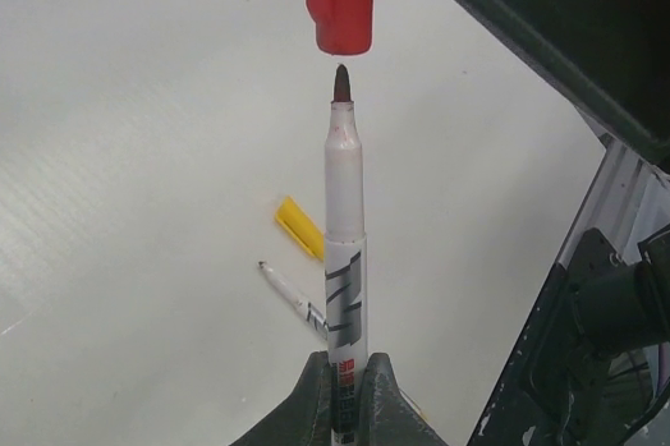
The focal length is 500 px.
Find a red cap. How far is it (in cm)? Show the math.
Position in the image: (340, 8)
Endpoints: (310, 12), (372, 12)
Apparent size = 372 − 310 = 62 px
Actual size ≈ 1.1 cm
Distance = focal length × actual size / apparent size = 500 × 1.1 / 62 = 8.9 cm
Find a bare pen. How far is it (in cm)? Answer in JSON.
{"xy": [292, 295], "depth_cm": 26.8}
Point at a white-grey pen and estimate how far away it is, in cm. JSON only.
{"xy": [344, 225], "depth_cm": 10.5}
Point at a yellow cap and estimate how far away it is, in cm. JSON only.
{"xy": [299, 225], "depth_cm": 28.0}
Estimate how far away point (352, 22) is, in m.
0.089
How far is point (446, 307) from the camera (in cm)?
33.5
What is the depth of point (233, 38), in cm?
30.4
